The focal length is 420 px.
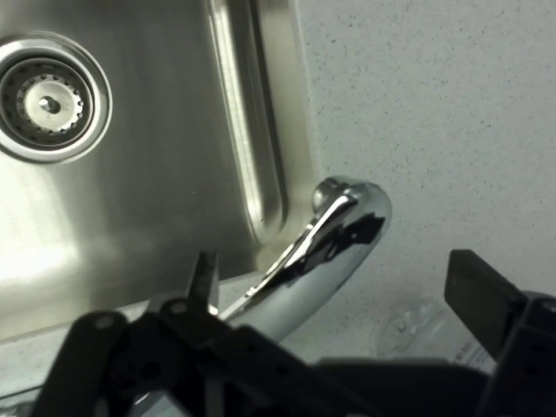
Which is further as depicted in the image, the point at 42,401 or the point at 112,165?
the point at 112,165

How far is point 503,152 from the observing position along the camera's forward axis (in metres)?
0.363

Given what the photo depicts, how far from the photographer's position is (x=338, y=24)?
0.988 feet

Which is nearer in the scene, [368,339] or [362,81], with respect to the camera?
[362,81]

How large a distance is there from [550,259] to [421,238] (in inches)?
5.41

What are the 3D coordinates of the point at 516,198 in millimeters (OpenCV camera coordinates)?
(201, -8, 374)

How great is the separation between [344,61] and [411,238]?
14.7cm

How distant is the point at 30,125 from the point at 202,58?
0.178 metres

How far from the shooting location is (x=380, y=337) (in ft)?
1.147

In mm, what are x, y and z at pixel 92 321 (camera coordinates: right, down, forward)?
(-46, 28, 103)

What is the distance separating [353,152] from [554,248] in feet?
0.717

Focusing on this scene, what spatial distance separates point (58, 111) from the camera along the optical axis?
1.313 feet

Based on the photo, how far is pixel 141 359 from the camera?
0.359 feet

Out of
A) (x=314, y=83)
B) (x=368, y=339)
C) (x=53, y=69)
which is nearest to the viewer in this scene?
(x=314, y=83)

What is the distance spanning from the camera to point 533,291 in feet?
1.273

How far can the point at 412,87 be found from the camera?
32.8 centimetres

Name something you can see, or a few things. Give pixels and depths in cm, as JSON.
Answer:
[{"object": "drain strainer", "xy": [51, 109], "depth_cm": 39.8}, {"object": "countertop", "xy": [444, 104], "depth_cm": 33.9}]

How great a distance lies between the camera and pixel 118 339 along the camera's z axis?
0.327ft
